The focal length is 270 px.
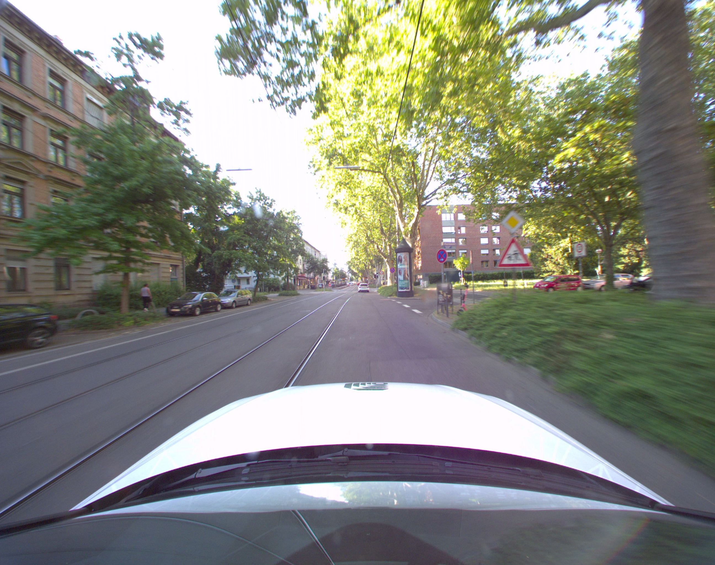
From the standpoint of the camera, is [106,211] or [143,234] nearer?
[106,211]

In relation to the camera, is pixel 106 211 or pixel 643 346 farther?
pixel 106 211

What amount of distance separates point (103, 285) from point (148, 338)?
41.7ft

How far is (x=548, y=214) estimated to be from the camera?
78.1ft

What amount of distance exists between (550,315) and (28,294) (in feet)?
71.8

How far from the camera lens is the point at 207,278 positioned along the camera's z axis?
30013 mm

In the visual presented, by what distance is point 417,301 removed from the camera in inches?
753

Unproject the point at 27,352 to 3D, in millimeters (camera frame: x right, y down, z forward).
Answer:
(-9751, 2052, 7801)

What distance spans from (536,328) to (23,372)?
979 centimetres

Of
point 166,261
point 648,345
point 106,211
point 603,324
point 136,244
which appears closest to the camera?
point 648,345

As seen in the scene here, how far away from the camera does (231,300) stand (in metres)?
20.9

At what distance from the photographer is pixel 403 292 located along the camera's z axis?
2393cm

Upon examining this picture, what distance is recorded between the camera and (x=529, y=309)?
5.33 meters

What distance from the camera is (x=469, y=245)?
69.0m

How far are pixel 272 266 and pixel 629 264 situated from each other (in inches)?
2219

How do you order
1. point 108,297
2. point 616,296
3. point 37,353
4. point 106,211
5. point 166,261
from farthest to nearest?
1. point 166,261
2. point 108,297
3. point 106,211
4. point 37,353
5. point 616,296

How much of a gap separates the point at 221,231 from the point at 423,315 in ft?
82.5

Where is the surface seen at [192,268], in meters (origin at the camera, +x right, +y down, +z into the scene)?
(-18.25, -1.28, 28.81)

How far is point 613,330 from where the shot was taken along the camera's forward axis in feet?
12.0

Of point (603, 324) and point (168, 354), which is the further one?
point (168, 354)

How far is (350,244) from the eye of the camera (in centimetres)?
4240

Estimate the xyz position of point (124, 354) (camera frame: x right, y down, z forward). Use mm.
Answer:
(-5575, 1699, 6263)

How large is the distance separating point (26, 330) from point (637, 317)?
14.6 metres
